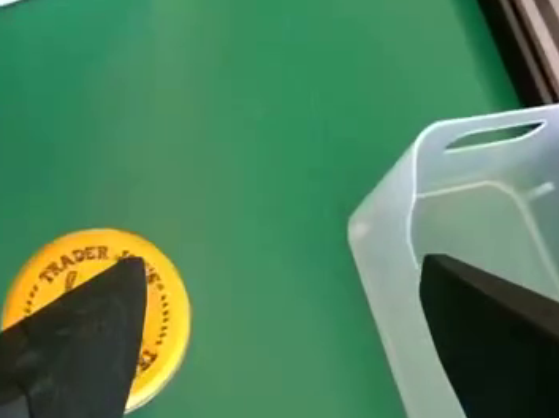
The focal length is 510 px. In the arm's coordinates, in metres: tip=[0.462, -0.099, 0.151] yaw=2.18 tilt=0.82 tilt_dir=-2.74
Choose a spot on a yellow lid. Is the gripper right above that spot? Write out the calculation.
Yellow lid: pixel (163, 314)
Where the gripper would land: (185, 366)
Error right in the picture ~ -0.022 m
Error up in the picture ~ 0.000 m
Picture right, in the arm's axes = (cos(yaw), sin(yaw)) = (cos(2.18), sin(2.18)) = (-0.572, 0.820)
Picture up, in the arm's axes = (-sin(yaw), cos(yaw)) = (-0.820, -0.572)
Move = error right * picture right + error up * picture up = -0.022 * (-0.572, 0.820) + 0.000 * (-0.820, -0.572) = (0.013, -0.018) m
New position = tip + move = (0.462, -0.099) + (0.013, -0.018) = (0.475, -0.117) m
Length of the move = sqrt(0.013**2 + (-0.018)**2) = 0.022 m
Lined up (within 0.02 m)? 0.022 >= 0.02, so no
